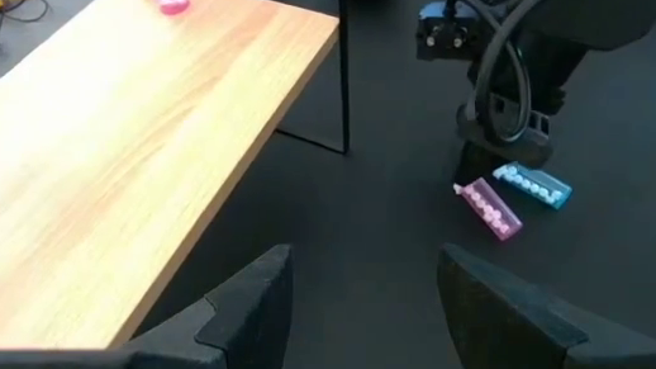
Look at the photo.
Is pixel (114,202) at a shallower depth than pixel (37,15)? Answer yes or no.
Yes.
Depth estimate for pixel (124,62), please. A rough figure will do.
11 inches.
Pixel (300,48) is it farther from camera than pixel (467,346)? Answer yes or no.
Yes.
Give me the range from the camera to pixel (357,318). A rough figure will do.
13 inches.
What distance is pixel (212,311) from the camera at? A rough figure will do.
3 inches.
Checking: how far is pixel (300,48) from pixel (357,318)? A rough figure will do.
8 inches.
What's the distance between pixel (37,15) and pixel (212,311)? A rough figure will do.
101 inches.
